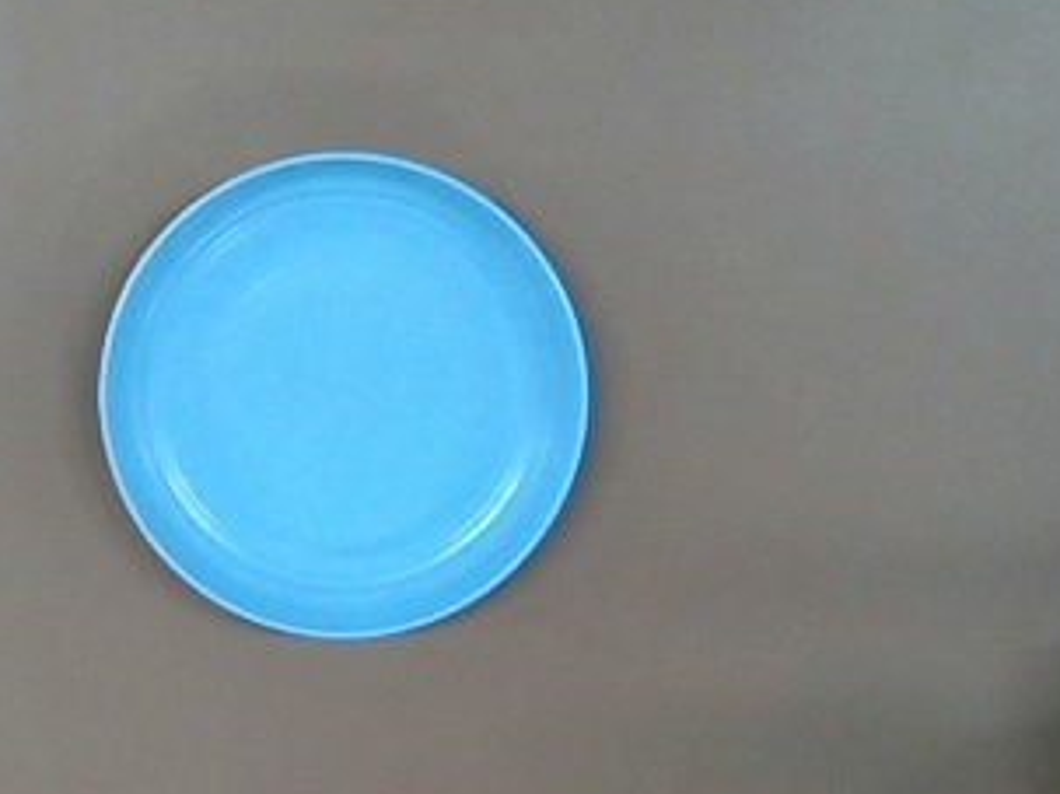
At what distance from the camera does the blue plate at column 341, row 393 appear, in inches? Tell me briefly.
From the lens, the blue plate at column 341, row 393 is about 22.1 inches away.
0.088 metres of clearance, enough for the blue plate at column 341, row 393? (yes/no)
No.
